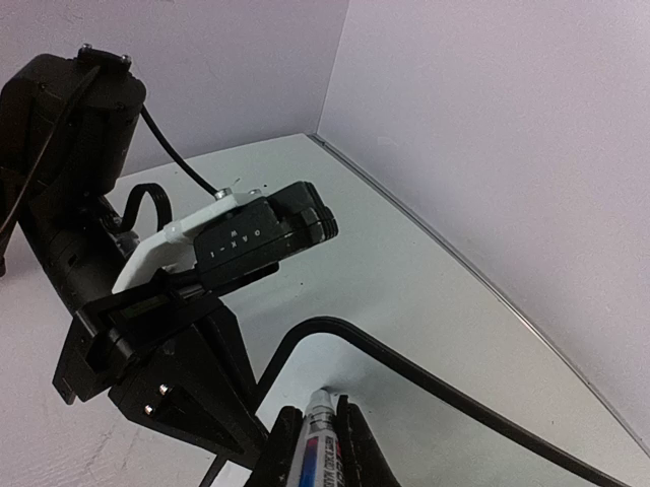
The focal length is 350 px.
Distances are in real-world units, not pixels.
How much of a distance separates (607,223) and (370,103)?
1.425 ft

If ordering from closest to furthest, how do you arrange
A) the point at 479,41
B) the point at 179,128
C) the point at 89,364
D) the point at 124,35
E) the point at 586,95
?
the point at 89,364
the point at 586,95
the point at 124,35
the point at 479,41
the point at 179,128

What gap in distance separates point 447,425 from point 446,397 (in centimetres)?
1.7

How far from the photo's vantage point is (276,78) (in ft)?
1.862

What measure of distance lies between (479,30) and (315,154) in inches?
14.02

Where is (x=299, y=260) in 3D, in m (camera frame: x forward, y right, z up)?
(0.431, -0.023, -0.019)

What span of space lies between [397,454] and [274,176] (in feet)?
1.554

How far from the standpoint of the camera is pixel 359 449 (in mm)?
70

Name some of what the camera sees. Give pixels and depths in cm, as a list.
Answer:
- white marker (321, 438): 7.5 cm

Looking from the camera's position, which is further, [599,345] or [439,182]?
[439,182]

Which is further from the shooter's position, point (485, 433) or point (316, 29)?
point (316, 29)

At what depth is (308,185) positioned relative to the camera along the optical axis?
0.415 ft

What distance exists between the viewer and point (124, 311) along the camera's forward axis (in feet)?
0.403

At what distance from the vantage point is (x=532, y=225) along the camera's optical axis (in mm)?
425

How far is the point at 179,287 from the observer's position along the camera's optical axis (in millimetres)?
155

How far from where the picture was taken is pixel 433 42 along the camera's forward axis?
17.51 inches

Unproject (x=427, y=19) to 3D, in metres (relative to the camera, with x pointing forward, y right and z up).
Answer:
(0.434, 0.165, 0.339)

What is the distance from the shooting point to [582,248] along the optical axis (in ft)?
1.217
